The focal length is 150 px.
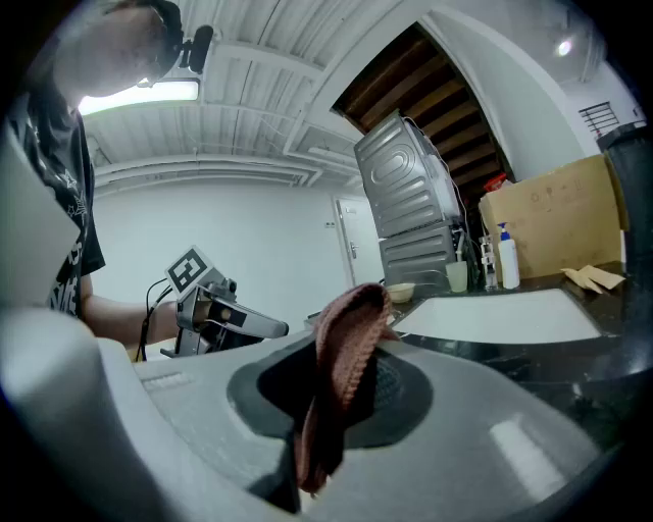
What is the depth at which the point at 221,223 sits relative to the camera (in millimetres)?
1806

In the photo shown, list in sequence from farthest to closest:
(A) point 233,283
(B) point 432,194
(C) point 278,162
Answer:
(C) point 278,162, (B) point 432,194, (A) point 233,283

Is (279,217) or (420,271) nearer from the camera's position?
(420,271)

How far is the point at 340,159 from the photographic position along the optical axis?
7.458 ft

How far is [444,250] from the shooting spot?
75.0 centimetres

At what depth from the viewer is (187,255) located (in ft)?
0.584

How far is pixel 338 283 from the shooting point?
2631 millimetres

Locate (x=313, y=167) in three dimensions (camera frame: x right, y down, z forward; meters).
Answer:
(-0.240, -1.369, 2.193)

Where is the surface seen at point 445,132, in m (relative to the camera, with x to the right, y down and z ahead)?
(1.310, -1.402, 1.204)

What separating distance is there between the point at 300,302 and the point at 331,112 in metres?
2.485

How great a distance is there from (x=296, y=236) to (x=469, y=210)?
2614mm

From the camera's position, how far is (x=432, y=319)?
0.332 metres

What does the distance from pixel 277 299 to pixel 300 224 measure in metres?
1.201

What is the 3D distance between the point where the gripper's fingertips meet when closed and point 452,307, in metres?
0.463

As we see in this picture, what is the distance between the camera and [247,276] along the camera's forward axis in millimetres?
1887

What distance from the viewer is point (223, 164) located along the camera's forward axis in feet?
5.298

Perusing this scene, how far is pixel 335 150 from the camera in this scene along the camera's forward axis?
7.028ft

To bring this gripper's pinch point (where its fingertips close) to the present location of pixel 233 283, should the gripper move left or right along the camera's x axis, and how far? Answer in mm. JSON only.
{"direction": "left", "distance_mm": 157}

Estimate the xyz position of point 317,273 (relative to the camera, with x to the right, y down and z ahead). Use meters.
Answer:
(-0.183, 0.286, 2.452)

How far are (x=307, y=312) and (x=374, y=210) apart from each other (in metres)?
1.787

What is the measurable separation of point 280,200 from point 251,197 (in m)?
0.443

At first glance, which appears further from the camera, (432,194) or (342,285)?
(342,285)

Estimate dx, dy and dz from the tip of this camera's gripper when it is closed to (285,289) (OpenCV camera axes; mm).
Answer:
(-623, 421, 2023)

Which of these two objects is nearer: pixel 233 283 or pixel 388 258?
pixel 233 283

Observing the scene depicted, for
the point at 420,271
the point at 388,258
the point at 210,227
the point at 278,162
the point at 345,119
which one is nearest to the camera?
the point at 420,271

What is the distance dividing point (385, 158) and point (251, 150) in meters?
1.964

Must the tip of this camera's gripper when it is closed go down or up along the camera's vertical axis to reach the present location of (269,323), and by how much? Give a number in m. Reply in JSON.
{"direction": "down", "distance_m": 0.034}
